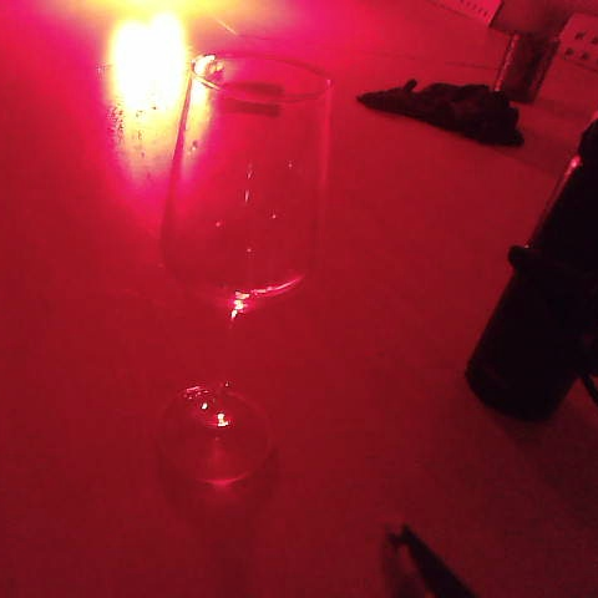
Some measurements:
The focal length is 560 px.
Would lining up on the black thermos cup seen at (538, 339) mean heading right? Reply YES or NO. YES
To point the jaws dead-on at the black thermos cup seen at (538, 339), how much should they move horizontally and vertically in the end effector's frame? right by 20.9 centimeters; down by 11.5 centimeters
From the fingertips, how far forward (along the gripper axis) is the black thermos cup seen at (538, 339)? 23.8 centimeters
